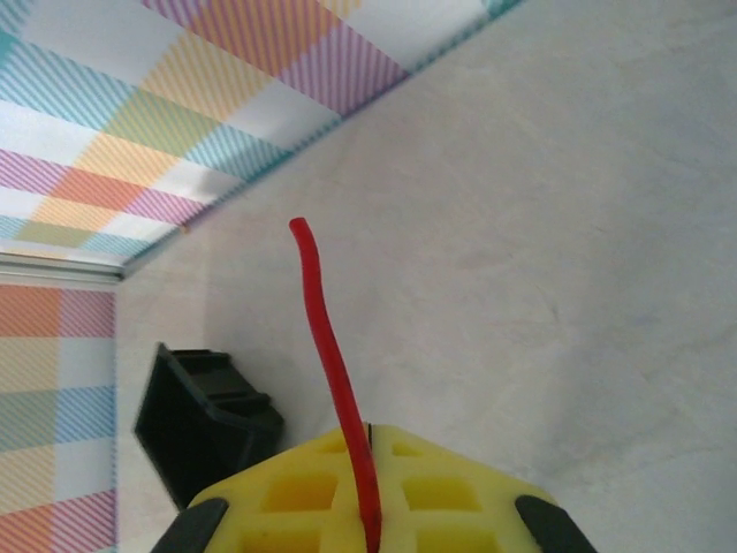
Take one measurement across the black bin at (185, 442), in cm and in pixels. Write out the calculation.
Physical size ≈ 14.0 cm
Edges: (142, 444), (246, 381)
Size in pixels = sqrt((246 - 142)^2 + (444 - 381)^2) = 122 px
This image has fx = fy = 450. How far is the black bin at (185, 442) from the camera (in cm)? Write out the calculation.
Depth = focal length * physical size / size in pixels = 450 * 14.0 / 122 = 51.6 cm
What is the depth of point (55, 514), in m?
0.705
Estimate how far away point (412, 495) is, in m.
0.072
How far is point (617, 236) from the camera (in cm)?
28.5
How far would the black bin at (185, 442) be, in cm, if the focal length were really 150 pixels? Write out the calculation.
Depth = focal length * physical size / size in pixels = 150 * 14.0 / 122 = 17.2 cm
